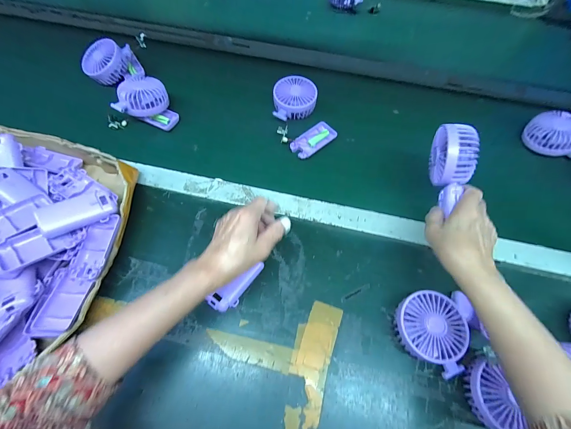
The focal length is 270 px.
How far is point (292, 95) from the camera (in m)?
0.537
